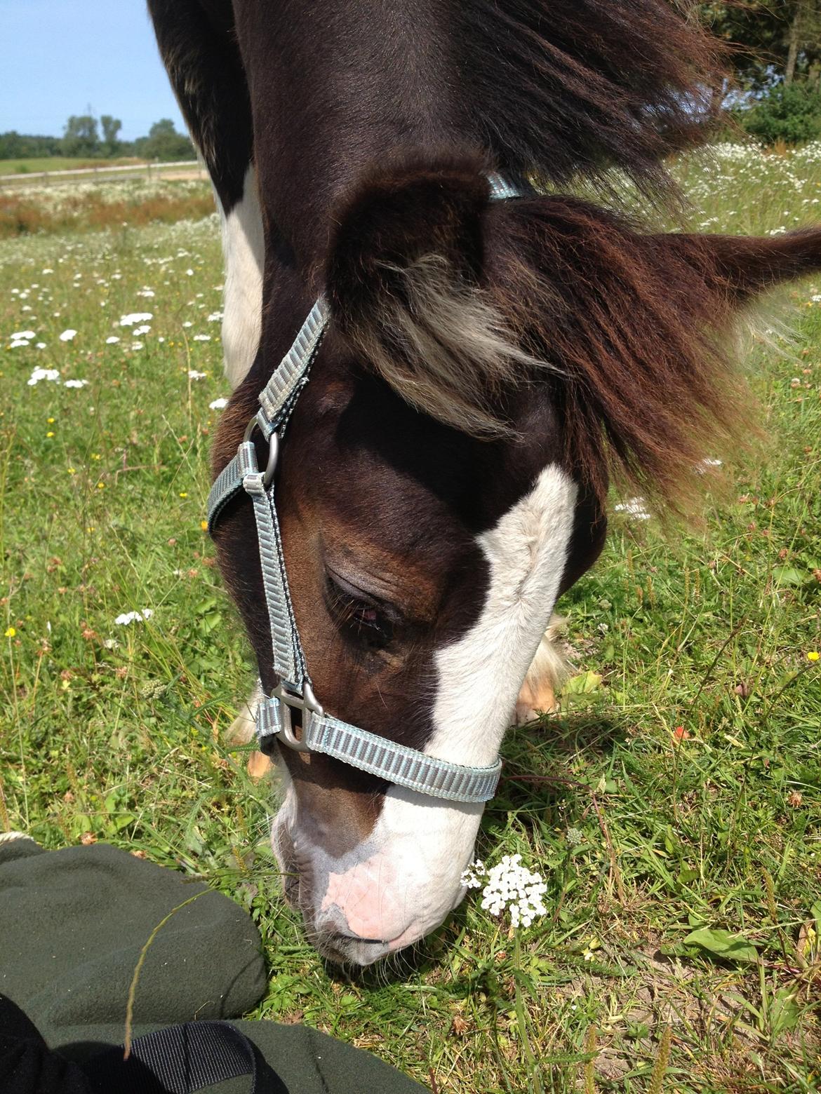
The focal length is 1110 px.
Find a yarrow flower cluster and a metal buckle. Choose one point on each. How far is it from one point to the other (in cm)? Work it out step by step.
Yarrow flower cluster: at (508, 888), depth: about 75.2 cm
Metal buckle: at (300, 705), depth: about 70.3 cm
Offset in the image plane: about 19.0 cm
Depth offset = 75.2 - 70.3 = 4.9 cm
Total distance = sqrt(offset in the image plane^2 + depth offset^2) = sqrt(19.0^2 + 4.9^2) = 19.6 cm
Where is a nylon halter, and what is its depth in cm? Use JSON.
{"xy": [283, 609], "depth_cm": 70.4}
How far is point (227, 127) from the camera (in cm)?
104.6
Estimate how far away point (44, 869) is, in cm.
82.8
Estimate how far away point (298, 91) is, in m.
0.736
